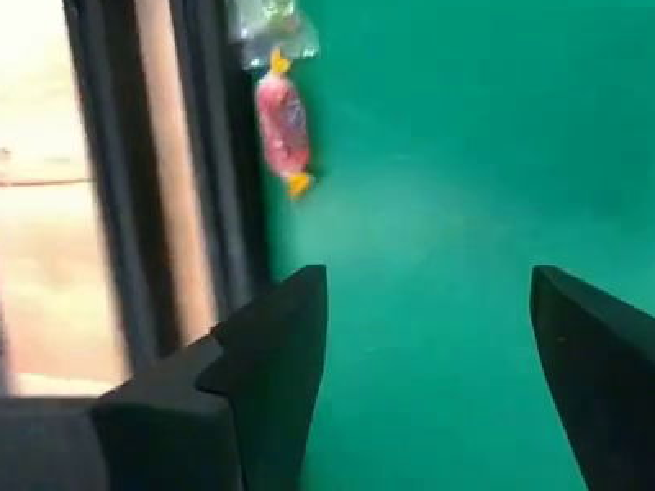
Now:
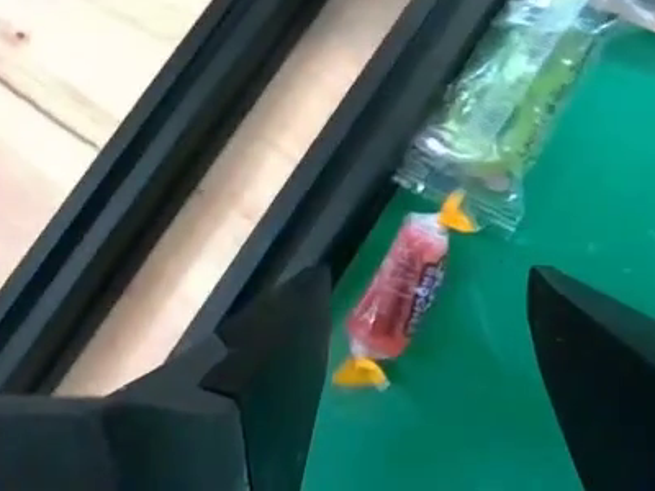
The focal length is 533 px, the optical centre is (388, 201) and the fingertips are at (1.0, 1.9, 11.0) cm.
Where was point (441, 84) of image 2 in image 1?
out of view
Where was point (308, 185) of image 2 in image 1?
[196, 109]
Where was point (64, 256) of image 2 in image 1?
[119, 244]
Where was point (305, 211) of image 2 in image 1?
[205, 124]
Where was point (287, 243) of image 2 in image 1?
[210, 144]
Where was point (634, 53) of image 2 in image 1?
out of view
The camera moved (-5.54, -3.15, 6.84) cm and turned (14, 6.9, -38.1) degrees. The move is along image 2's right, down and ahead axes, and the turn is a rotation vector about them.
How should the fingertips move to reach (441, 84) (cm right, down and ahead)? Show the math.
Match in image 1: out of view, so can't triangulate
Depth ≈ 14.0 cm
Right of the camera = (x - centre x) * depth / focal length = (441 - 388) * 14.0 / 533 = 1.4 cm
Down from the camera = (y - centre y) * depth / focal length = (84 - 201) * 14.0 / 533 = -3.1 cm
Offset = (right, down, depth) - fingertips = (1.4, -3.1, 14.0) - (1.0, 1.9, 11.0) = (0.4, -5.0, 3.0) cm
Is that point where the fingertips would close? no
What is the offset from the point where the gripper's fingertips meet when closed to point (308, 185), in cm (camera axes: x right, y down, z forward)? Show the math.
Match in image 1: (196, 109)
Lens distortion: small
Without the rotation = (196, 109) rotated by (-14, -6.9, 38.1) degrees = (192, 110)
Shift in x = 192 - 308 = -116 px
Pixels from centre = 192 - 388 = -196 px
Depth = (focal length * move right - pixels from centre * move ahead) / shift = (533 * (-5.54) - (-196) * 6.84) / (-116) = (-2952.82 - (-1340.64)) / (-116) = -1612.18 / (-116) = 13.9 cm
Right of the camera = (x - centre x) * depth / focal length = (308 - 388) * 13.9 / 533 = -2.1 cm
Down from the camera = (y - centre y) * depth / focal length = (185 - 201) * 13.9 / 533 = -0.4 cm
Offset = (right, down, depth) - fingertips = (-2.1, -0.4, 13.9) - (1.0, 1.9, 11.0) = (-3.1, -2.3, 2.9) cm
Is that point where the fingertips would close? no
